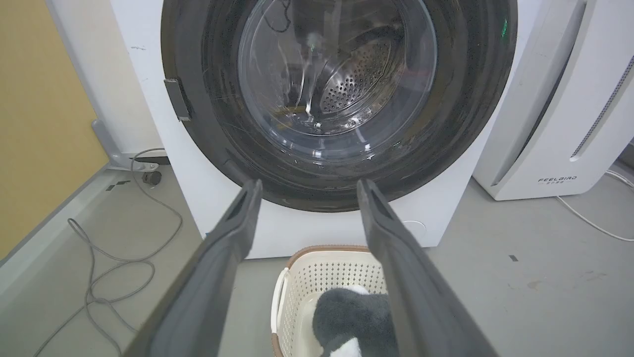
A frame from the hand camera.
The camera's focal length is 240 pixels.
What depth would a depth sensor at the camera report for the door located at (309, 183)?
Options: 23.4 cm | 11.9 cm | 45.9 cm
45.9 cm
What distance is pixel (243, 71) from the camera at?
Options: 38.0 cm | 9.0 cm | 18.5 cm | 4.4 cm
38.0 cm
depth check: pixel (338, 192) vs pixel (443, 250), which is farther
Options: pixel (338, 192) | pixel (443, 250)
pixel (443, 250)
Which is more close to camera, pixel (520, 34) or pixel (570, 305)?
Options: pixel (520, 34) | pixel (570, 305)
pixel (520, 34)
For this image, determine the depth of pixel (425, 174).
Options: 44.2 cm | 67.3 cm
44.2 cm
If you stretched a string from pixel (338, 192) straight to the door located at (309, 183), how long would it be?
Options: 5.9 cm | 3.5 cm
5.9 cm
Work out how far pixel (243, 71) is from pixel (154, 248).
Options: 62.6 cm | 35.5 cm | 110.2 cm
62.6 cm
